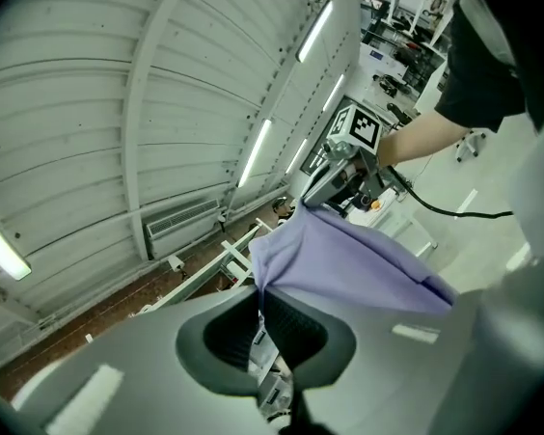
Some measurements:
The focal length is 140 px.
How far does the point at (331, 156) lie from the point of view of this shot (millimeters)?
260 millimeters
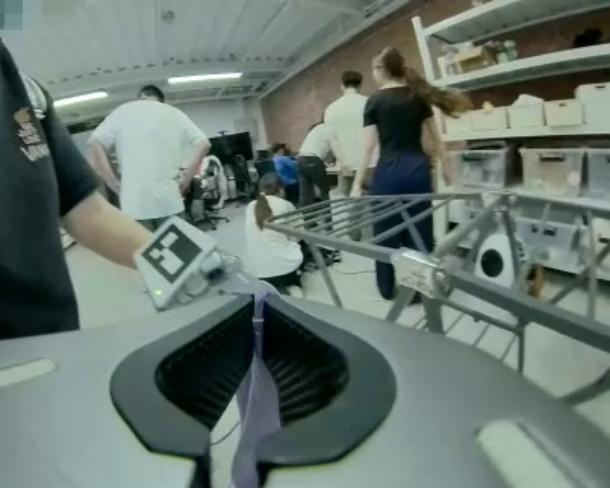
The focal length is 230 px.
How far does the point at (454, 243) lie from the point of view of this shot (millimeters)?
407 millimeters
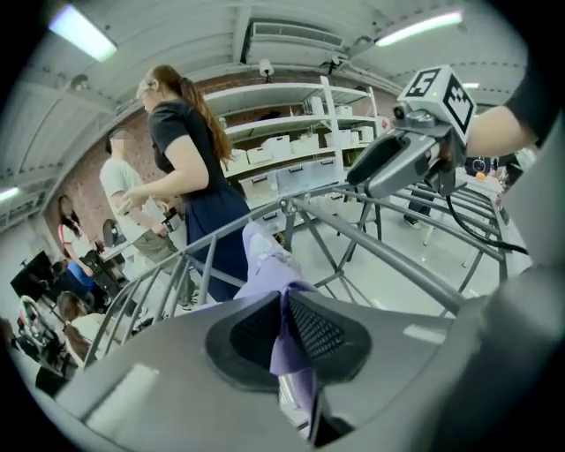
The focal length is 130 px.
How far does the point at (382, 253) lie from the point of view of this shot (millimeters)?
127 millimeters
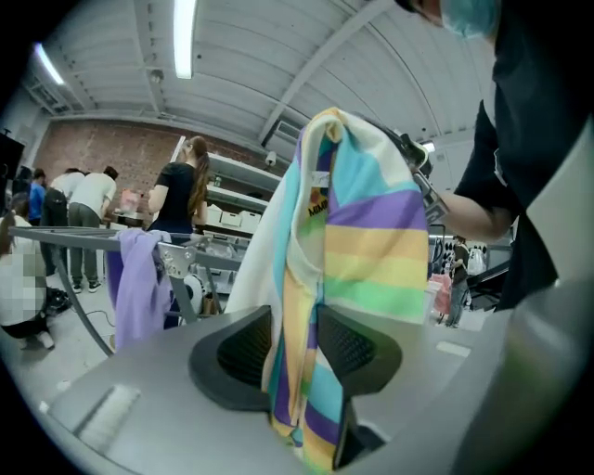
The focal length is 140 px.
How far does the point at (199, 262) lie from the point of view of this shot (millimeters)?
207 millimeters
